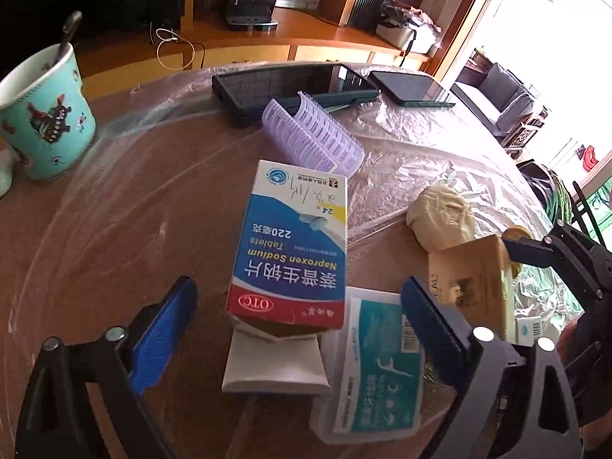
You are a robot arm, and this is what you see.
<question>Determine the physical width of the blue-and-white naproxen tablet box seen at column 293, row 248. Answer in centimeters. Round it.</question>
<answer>4</answer>
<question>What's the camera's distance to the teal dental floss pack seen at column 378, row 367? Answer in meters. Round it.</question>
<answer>0.10</answer>
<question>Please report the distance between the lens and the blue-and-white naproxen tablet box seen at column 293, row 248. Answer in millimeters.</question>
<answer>105</answer>
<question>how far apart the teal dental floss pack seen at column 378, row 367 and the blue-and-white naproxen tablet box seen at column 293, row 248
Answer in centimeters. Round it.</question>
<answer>7</answer>
